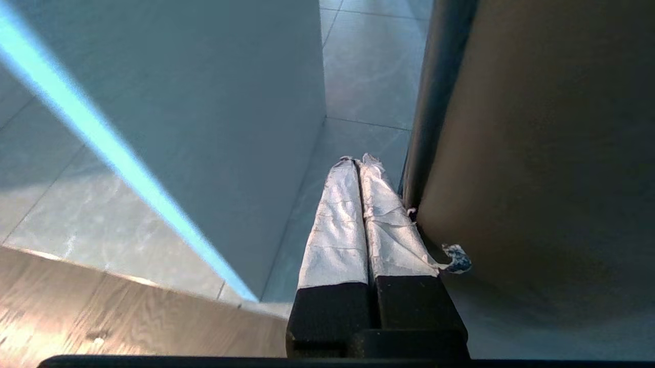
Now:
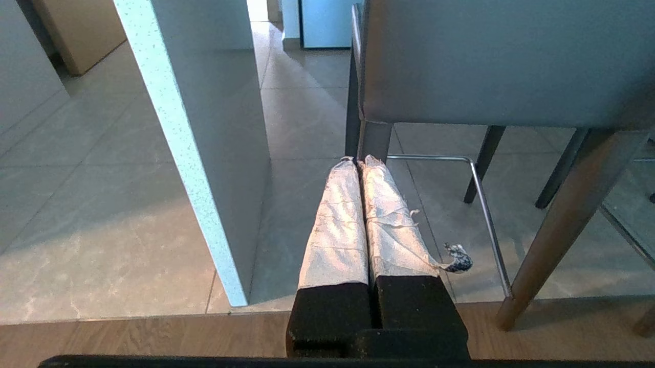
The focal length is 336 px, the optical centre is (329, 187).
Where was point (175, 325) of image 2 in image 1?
[187, 304]
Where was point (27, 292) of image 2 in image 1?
[70, 227]
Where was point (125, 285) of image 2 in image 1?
[150, 244]
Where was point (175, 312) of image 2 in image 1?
[189, 289]
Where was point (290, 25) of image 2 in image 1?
out of view
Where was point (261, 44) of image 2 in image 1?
out of view
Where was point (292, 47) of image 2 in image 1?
out of view
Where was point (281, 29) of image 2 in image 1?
out of view
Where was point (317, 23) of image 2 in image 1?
out of view
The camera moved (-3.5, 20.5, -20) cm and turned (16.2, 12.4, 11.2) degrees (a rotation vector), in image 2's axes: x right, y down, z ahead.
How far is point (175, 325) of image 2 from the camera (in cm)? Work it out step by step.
Match in image 1: (187, 304)
Lens distortion: small
With the camera's turn undone = (187, 304) rotated by (-16.2, -12.4, -11.2) degrees = (99, 497)
Shift in y = 497 - 325 = 172 px
Pixels from centre = 497 - 187 = 310 px
Depth = (focal length * move down - pixels from centre * move ahead) / shift = (336 * 20.5 - 310 * (-20)) / 172 = (6888 - (-6200)) / 172 = 13088 / 172 = 76.1 cm
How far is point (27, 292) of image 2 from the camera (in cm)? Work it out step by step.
Match in image 1: (70, 227)
Lens distortion: small
With the camera's turn undone = (70, 227) rotated by (-16.2, -12.4, -11.2) degrees = (-87, 434)
Shift in y = 434 - 292 = 142 px
Pixels from centre = 434 - 187 = 247 px
Depth = (focal length * move down - pixels from centre * move ahead) / shift = (336 * 20.5 - 247 * (-20)) / 142 = (6888 - (-4940)) / 142 = 11828 / 142 = 83.3 cm
